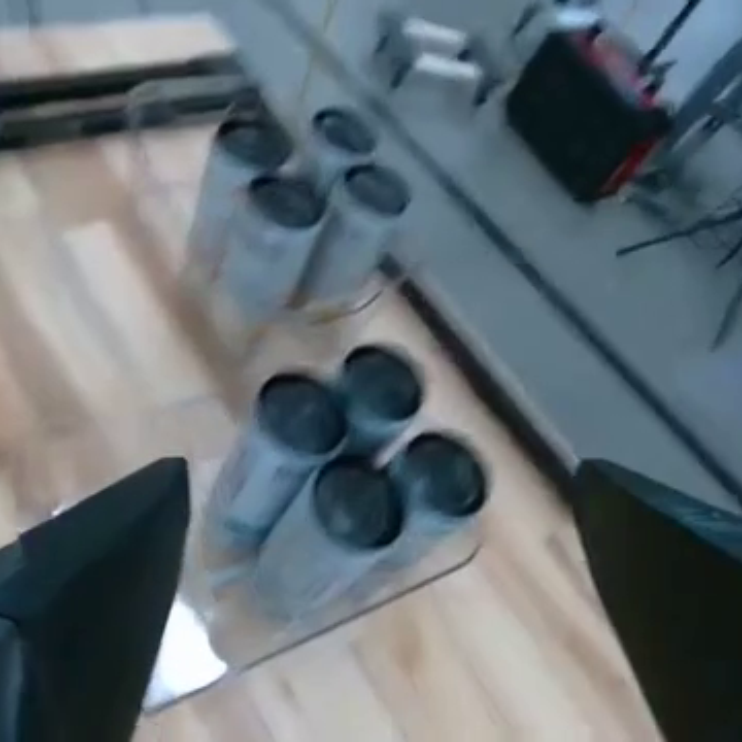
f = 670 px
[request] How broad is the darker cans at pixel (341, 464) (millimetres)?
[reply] Somewhere near 52 mm.
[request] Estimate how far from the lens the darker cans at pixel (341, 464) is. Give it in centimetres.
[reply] The depth is 36.0 cm.
